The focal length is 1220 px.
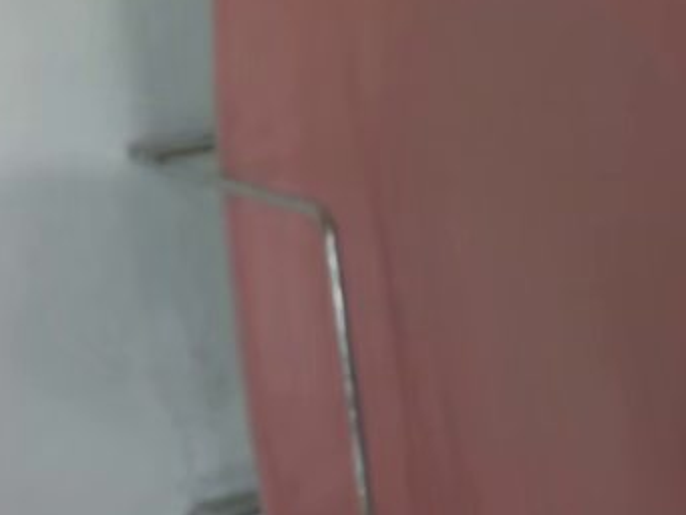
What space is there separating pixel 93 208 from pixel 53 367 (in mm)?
36

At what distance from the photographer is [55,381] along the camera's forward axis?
0.279 metres

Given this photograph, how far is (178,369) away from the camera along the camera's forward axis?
0.289m

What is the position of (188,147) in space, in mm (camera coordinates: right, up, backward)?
(-36, 26, -288)

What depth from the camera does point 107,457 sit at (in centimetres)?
28.3

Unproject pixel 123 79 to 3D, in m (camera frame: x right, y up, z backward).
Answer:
(-0.050, 0.041, -0.283)

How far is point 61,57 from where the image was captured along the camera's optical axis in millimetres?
278

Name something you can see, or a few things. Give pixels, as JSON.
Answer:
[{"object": "plate", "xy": [630, 163]}]

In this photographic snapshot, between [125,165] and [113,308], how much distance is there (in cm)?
3.3

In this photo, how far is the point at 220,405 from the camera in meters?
0.293

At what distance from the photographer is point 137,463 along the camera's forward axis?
28.6 cm

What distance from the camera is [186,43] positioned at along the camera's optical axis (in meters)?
0.288

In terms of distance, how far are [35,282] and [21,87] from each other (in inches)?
1.70

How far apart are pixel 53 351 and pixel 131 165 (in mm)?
45

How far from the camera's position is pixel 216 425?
11.52 inches
